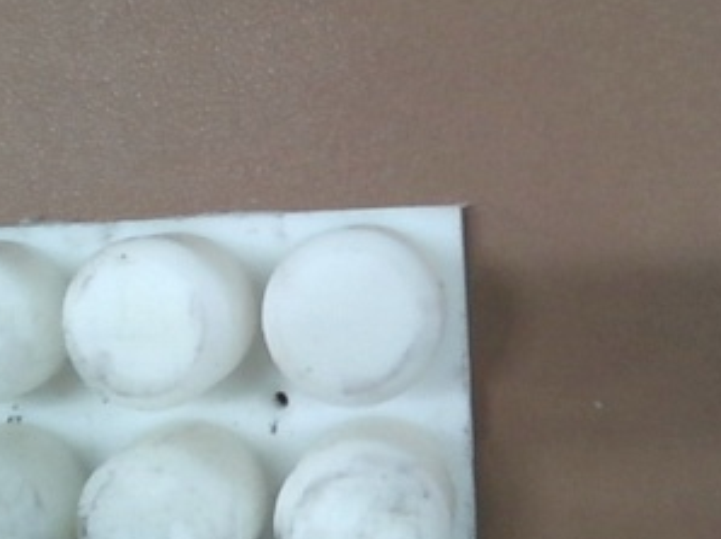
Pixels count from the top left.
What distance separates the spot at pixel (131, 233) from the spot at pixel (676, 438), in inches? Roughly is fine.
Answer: About 4 in
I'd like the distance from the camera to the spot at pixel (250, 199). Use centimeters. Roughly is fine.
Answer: About 16 cm
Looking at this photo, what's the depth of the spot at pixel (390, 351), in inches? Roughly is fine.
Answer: About 6 in
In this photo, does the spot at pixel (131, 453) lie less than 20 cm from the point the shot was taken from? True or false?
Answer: True
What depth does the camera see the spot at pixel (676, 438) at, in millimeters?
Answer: About 155 mm
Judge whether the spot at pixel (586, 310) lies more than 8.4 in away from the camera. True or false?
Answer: False
